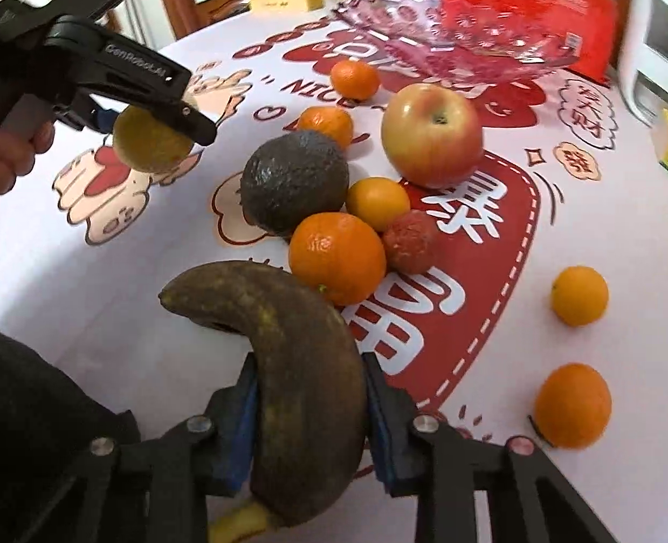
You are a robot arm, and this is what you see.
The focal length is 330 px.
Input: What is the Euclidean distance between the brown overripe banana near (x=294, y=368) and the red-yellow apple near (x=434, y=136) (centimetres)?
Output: 14.8 cm.
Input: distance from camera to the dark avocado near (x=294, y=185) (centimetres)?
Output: 15.4 cm.
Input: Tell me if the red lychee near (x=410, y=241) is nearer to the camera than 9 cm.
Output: No.
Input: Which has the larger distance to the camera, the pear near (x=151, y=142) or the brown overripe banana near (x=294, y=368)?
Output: The pear.
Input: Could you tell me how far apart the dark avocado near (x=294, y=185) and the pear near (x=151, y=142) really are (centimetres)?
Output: 10.2 cm.
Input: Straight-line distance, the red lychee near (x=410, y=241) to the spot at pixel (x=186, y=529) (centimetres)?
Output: 14.3 cm.
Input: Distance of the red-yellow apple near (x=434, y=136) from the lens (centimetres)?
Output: 17.0 cm.
